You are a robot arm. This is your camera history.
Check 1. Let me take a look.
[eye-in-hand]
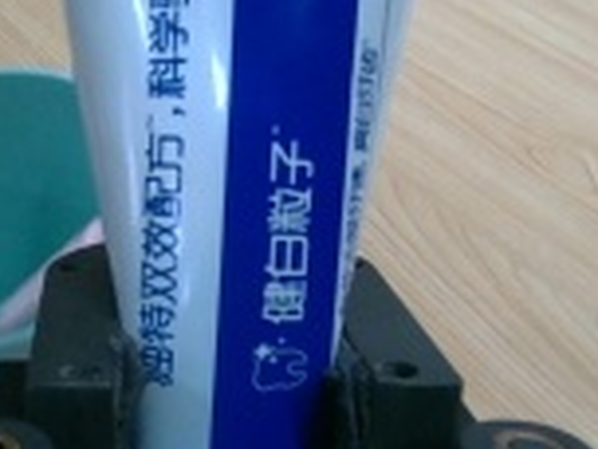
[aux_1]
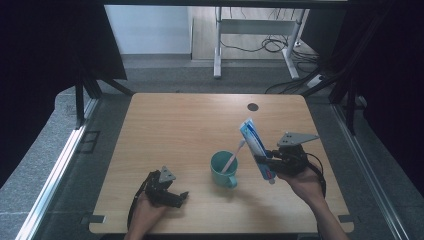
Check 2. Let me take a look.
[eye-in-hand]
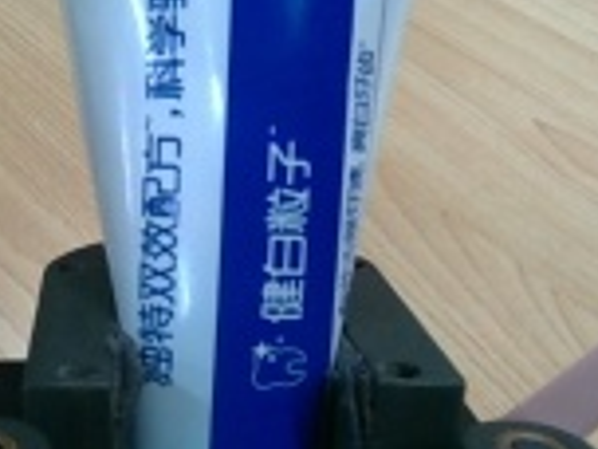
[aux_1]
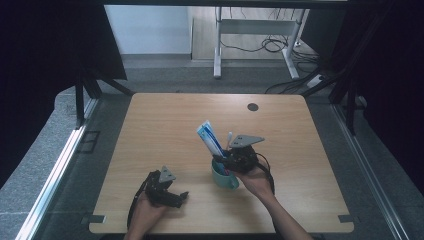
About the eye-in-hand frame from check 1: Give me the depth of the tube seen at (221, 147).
about 70 mm
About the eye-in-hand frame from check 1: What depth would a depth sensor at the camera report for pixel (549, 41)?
about 401 mm
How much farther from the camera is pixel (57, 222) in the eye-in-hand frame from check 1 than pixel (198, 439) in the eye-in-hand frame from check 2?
178 mm
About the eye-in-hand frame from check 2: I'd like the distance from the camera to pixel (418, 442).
about 74 mm
